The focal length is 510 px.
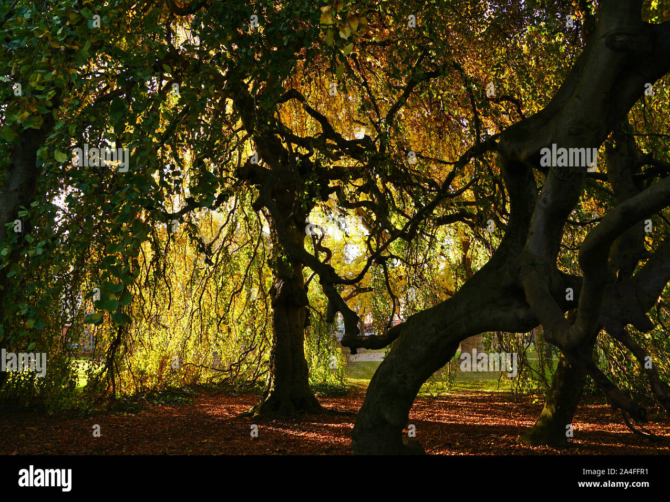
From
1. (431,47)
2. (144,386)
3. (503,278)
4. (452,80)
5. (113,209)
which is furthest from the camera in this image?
(144,386)

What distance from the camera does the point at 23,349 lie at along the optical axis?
695 cm

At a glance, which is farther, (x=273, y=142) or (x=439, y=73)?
(x=273, y=142)

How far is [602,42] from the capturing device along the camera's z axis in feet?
10.2

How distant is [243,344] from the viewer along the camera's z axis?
395 inches

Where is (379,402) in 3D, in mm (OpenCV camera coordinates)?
(363, 1247, 4220)

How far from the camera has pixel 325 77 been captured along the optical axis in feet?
25.5

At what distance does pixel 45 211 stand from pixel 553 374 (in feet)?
19.8

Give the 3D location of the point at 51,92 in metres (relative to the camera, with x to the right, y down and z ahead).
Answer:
(-1.26, -0.71, 2.29)

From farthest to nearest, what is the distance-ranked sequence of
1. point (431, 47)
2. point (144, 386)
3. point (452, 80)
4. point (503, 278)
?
point (144, 386) → point (452, 80) → point (431, 47) → point (503, 278)

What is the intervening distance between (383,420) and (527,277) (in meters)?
1.71

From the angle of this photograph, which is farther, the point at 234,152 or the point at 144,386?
the point at 144,386

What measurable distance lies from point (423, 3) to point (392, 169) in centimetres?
186

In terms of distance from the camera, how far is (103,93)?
625cm

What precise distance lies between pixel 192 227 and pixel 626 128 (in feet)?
13.3

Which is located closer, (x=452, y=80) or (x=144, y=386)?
(x=452, y=80)

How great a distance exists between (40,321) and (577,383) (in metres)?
5.16

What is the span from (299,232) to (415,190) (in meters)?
2.48

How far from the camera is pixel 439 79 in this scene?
5.97 meters

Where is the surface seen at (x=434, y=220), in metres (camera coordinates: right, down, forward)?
(1.15, -0.35, 5.92)

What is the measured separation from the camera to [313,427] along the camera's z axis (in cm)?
671

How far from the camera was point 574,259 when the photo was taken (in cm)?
615

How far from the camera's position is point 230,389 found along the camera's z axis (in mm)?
11096
